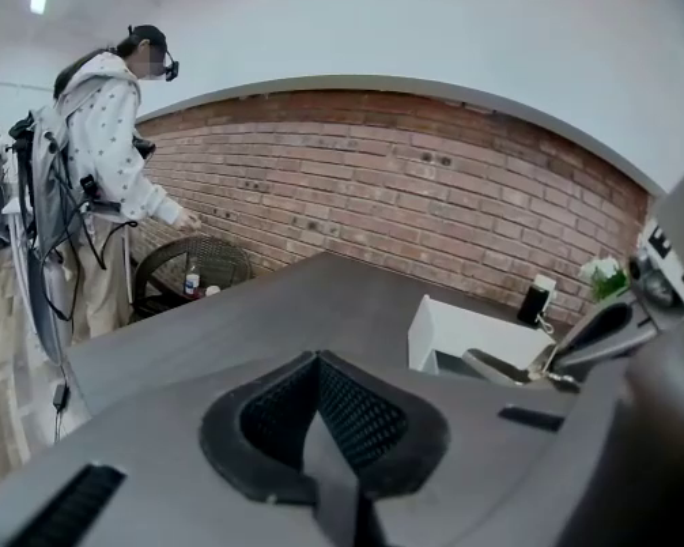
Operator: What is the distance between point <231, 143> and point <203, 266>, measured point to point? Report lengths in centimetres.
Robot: 66.9 cm
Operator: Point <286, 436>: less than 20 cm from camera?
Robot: Yep
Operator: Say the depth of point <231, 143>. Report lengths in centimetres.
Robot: 85.6 cm
